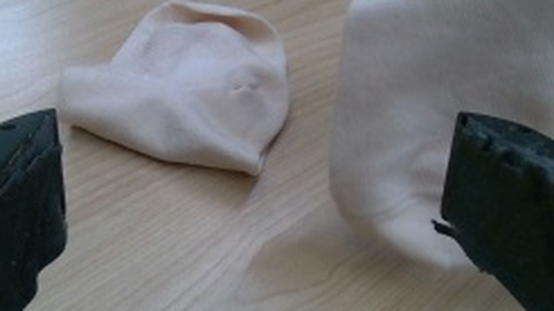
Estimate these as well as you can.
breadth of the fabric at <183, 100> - 8.5 cm
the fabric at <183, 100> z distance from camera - 19.3 cm
